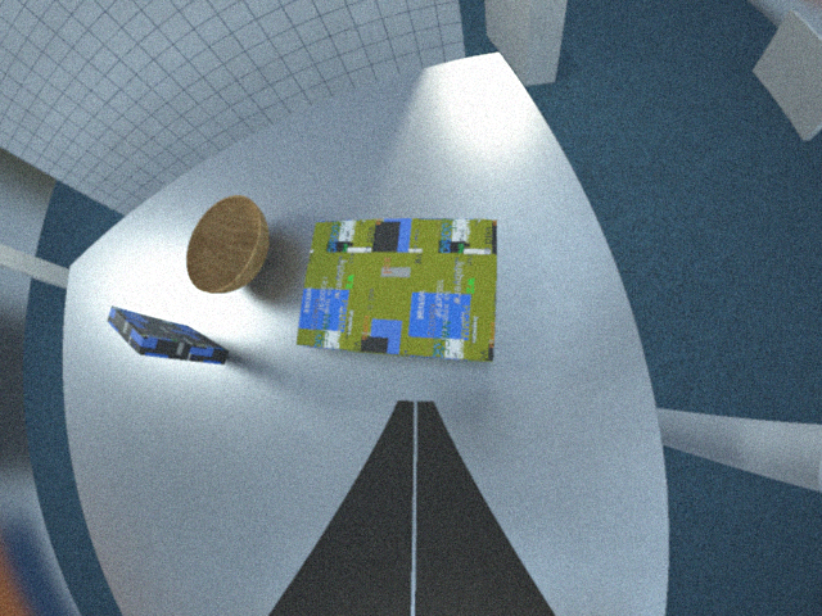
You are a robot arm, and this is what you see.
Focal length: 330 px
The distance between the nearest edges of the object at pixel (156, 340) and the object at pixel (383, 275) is 105 millimeters.
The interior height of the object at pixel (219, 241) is 46 millimeters.
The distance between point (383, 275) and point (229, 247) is 207 millimeters.
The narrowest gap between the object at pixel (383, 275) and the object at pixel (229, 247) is 48 millimeters.
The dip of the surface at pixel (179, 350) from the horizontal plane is 90 deg.
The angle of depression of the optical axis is 74 deg.
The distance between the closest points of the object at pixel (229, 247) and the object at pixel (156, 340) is 50 millimeters.
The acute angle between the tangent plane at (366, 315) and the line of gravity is 90 deg.
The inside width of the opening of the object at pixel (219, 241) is 105 millimeters.
